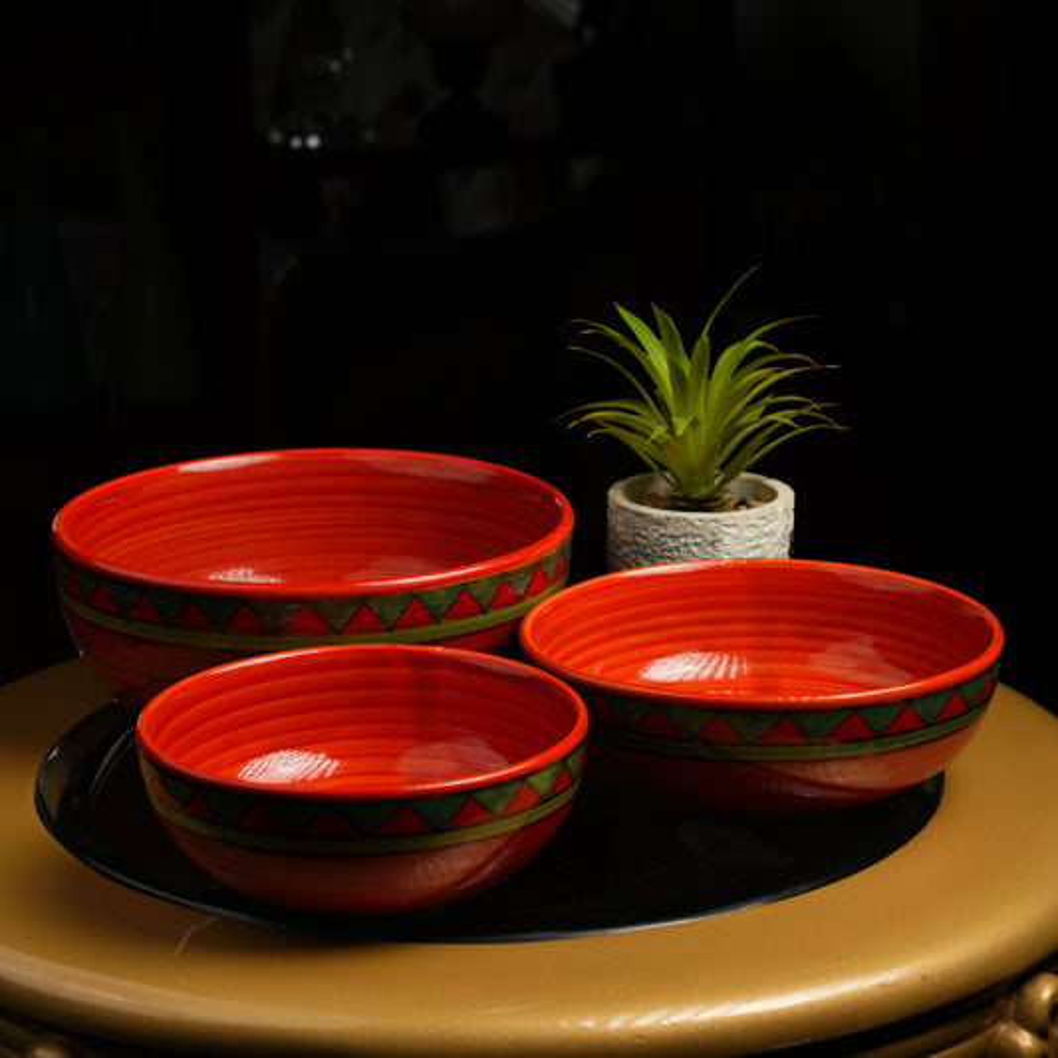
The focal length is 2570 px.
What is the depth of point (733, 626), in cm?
109.6
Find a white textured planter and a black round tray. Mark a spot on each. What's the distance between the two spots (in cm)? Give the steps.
White textured planter: pixel (697, 527), depth: about 112.1 cm
Black round tray: pixel (544, 896), depth: about 94.5 cm
Gap across the image: about 15.2 cm
Depth gap = 112.1 - 94.5 = 17.6 cm
Straight-line distance = sqrt(gap across the image^2 + depth gap^2) = sqrt(15.2^2 + 17.6^2) = 23.3 cm
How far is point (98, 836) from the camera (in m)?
0.995
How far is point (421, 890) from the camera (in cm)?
89.7
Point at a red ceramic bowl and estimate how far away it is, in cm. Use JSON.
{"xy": [302, 560], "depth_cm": 117.9}
